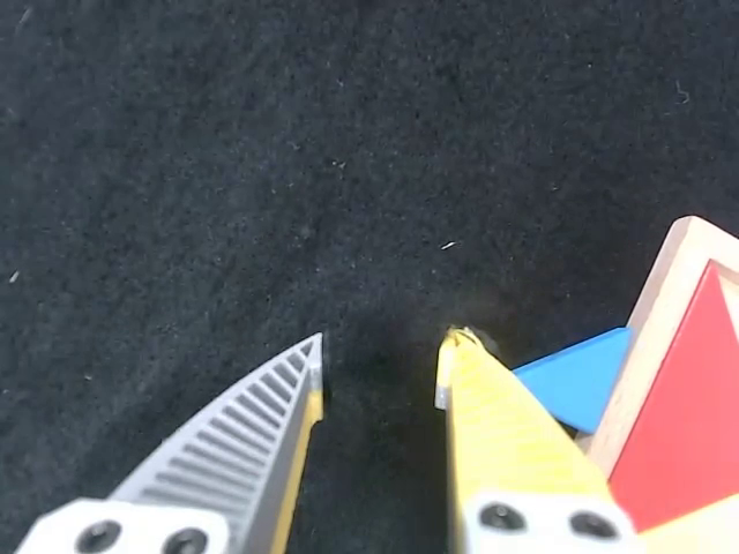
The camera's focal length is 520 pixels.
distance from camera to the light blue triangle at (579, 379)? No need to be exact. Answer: 15cm
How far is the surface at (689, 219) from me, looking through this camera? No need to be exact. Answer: 16cm
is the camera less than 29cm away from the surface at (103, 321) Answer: yep
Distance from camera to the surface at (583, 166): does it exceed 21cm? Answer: nope
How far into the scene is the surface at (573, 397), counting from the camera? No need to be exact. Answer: 15cm
